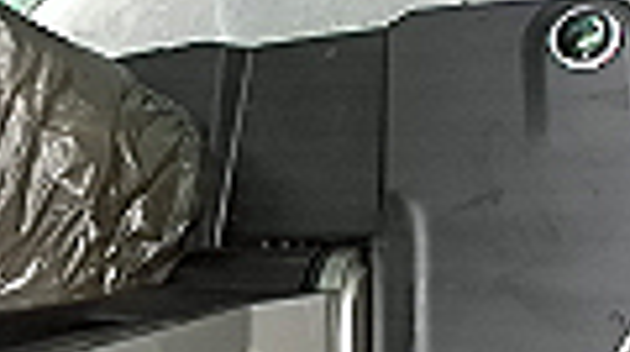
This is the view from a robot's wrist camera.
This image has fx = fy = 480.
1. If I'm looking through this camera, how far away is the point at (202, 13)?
904 millimeters.
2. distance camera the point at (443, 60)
420 millimeters.
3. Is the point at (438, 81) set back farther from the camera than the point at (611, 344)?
Yes.
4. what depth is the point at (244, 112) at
514 millimeters.
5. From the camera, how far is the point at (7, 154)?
267 millimeters.
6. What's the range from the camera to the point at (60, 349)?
177 millimeters.
